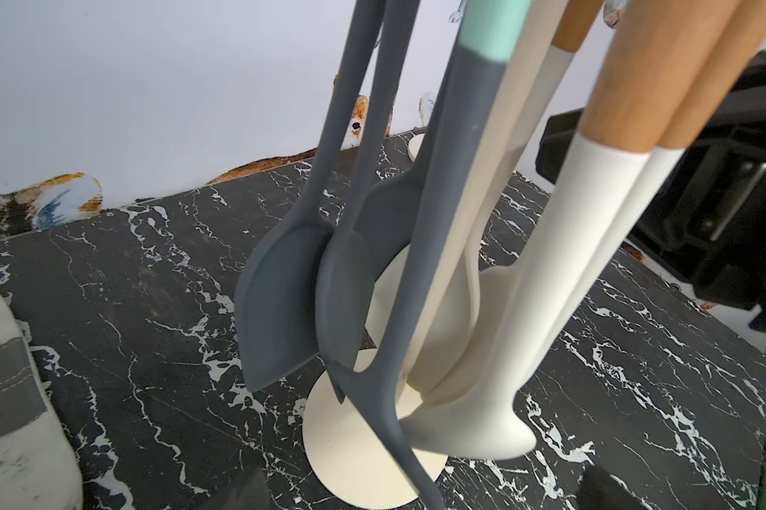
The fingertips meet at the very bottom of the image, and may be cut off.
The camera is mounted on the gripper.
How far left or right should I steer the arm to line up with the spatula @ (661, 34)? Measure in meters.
0.037 meters right.
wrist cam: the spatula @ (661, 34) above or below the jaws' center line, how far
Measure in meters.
0.098 meters up.
